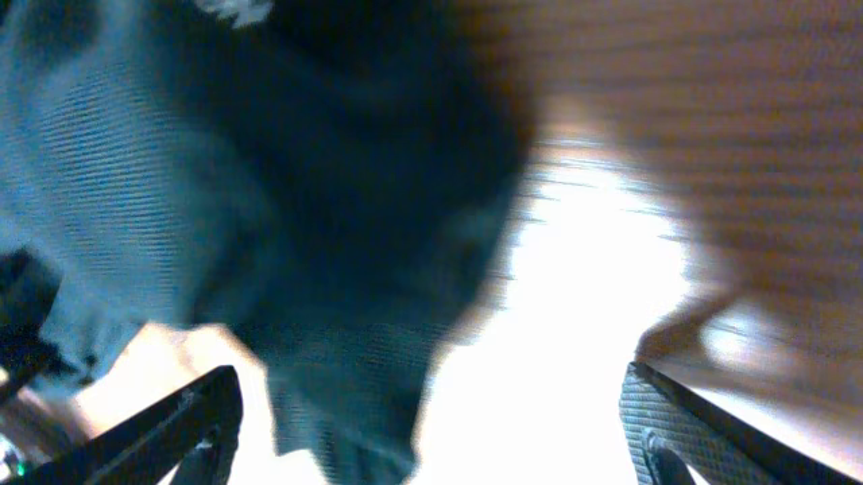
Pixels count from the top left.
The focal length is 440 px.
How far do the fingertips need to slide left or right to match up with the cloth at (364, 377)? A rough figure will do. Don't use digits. Left one centimetre
